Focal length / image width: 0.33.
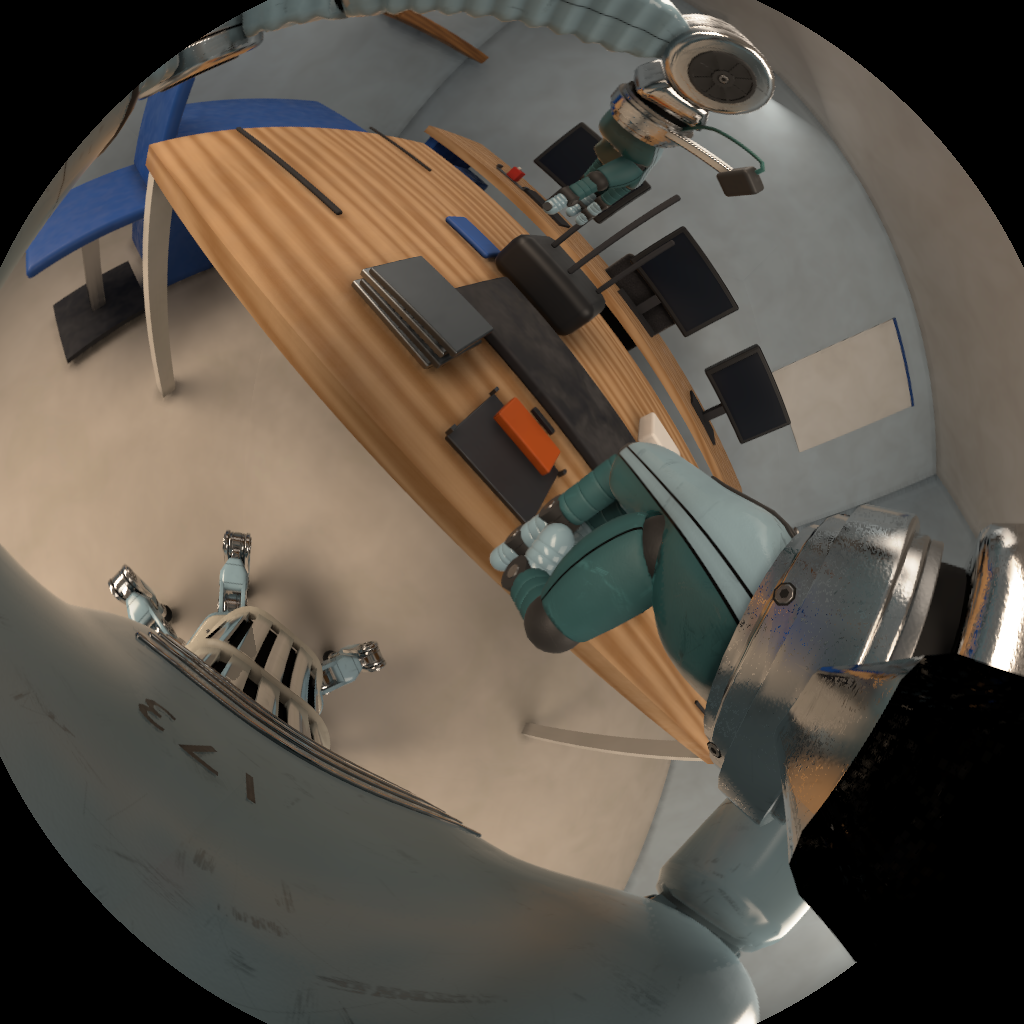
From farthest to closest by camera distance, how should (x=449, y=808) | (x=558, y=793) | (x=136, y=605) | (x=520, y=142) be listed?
1. (x=520, y=142)
2. (x=558, y=793)
3. (x=449, y=808)
4. (x=136, y=605)

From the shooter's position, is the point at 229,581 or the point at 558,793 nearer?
the point at 229,581

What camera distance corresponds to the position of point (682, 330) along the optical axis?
1.27m

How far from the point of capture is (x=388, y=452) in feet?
1.04

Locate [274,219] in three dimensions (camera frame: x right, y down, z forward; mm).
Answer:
(-308, -380, 248)

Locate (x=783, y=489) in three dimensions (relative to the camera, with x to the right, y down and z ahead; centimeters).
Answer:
(231.2, -19.2, 227.0)

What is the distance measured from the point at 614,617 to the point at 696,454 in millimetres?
2871

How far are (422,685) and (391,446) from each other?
2.992 feet

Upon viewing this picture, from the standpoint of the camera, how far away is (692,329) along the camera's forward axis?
1.24 metres

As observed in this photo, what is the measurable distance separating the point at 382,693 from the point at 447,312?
0.98 metres

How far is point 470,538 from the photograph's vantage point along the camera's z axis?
355 mm

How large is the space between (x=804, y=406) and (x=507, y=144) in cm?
282.8

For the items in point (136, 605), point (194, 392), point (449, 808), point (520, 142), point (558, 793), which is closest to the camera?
point (136, 605)

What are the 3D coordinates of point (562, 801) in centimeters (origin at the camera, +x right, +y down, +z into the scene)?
(22.6, 129.7, 113.6)

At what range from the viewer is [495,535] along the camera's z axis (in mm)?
355

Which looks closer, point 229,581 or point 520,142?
point 229,581

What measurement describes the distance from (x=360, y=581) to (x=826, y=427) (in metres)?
3.08

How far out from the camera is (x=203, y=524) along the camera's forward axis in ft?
2.16

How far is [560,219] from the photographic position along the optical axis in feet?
3.69

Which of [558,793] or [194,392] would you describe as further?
[558,793]

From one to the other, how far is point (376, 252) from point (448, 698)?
1.18 m

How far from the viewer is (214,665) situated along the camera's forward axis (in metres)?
0.26

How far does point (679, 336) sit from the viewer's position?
77.07 inches
